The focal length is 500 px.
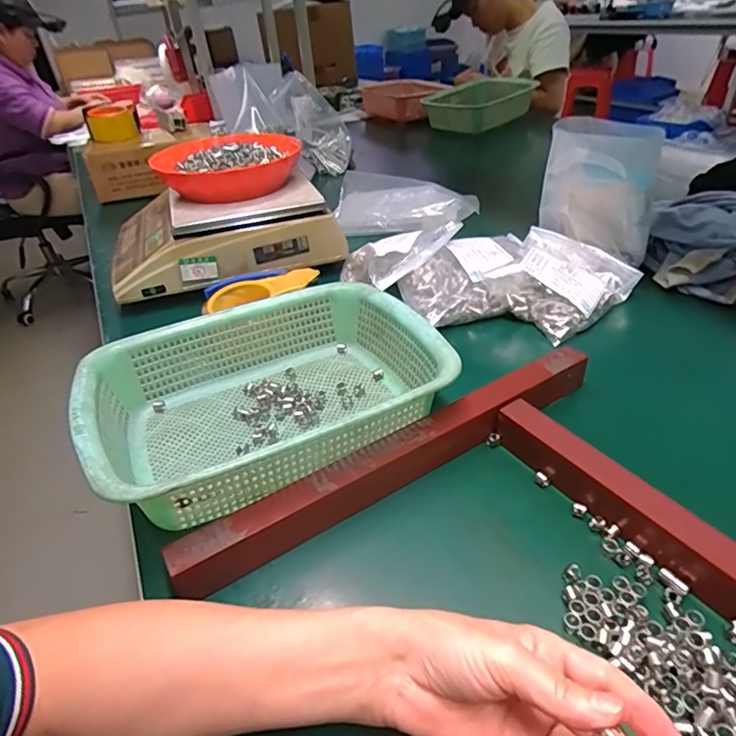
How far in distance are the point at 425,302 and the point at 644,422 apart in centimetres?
27.7

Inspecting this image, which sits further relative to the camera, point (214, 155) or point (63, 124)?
point (63, 124)

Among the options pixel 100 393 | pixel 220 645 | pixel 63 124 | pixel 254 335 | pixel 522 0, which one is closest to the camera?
pixel 220 645

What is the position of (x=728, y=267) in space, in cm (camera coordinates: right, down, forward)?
(43.2, -12.0, 60.4)

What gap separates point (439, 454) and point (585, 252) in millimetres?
375

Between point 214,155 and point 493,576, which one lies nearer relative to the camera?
point 493,576

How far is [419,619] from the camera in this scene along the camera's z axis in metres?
0.251

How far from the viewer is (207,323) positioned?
50.4 centimetres

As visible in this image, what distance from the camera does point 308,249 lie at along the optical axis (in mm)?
721

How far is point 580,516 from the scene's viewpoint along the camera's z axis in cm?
37.9

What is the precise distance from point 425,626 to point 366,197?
32.52 inches

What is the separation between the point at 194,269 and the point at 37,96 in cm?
230.9

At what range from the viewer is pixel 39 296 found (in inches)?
93.94

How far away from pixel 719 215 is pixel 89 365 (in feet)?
2.488

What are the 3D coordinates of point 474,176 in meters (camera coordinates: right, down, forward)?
(0.269, -0.482, 1.271)

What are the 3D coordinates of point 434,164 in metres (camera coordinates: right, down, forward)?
(0.187, -0.573, 1.424)

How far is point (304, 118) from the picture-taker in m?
1.167

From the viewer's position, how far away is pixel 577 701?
0.211 m

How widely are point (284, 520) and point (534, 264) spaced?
15.90 inches

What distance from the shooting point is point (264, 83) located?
1204 mm

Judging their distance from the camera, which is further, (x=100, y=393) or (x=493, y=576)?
(x=100, y=393)

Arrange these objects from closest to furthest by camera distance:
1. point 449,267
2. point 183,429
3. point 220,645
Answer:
point 220,645 < point 183,429 < point 449,267

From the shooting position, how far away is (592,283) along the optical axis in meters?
0.600
